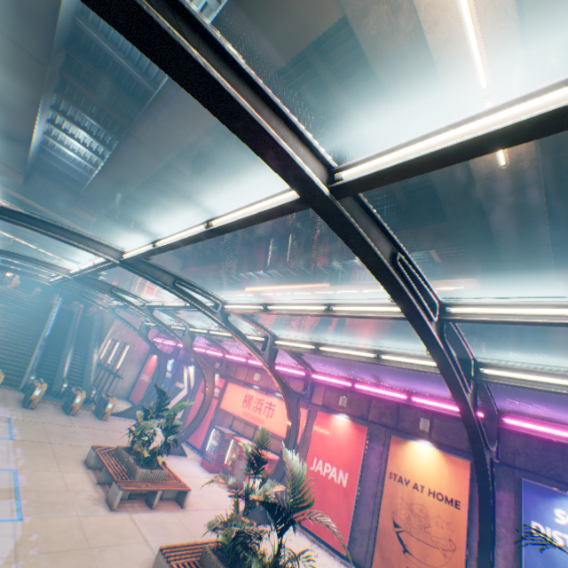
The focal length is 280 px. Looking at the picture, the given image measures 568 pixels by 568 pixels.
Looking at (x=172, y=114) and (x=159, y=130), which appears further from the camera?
(x=159, y=130)

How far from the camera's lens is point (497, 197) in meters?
9.16

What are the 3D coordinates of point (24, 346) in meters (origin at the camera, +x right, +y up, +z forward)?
(-20.02, -4.83, 21.91)

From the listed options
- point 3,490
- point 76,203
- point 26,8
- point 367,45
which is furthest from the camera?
point 76,203

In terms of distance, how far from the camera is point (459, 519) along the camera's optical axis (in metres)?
8.68

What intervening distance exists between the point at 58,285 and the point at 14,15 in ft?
44.4

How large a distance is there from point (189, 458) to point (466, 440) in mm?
13981

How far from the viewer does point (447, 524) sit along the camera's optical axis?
879 cm

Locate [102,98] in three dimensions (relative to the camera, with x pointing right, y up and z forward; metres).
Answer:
(-9.18, 9.36, 14.37)

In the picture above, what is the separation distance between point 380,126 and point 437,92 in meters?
6.12

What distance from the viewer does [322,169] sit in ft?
9.79

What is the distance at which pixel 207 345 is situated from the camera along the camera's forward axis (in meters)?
22.6

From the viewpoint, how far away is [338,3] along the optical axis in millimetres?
6465

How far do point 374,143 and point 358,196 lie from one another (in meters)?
12.0

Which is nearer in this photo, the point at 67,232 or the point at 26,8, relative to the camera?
the point at 67,232

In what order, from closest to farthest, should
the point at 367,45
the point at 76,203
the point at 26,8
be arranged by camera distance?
the point at 367,45, the point at 26,8, the point at 76,203

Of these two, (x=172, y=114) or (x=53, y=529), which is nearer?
(x=53, y=529)

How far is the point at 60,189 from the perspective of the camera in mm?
24906

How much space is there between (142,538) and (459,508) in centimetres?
943

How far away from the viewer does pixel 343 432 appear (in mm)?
12211

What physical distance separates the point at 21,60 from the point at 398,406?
20.9 m

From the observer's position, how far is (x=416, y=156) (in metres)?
2.30

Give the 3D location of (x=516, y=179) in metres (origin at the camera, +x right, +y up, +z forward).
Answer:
(6.88, 3.09, 8.41)
